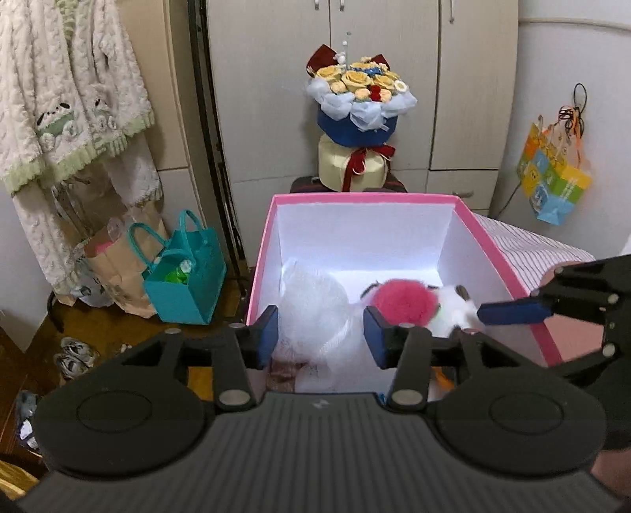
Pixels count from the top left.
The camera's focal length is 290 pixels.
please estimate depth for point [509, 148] 94.3cm
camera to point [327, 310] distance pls 14.1cm
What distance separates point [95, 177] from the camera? 88.8cm
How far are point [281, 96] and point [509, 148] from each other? 87.9cm
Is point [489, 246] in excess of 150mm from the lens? Yes
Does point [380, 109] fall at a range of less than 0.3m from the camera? No
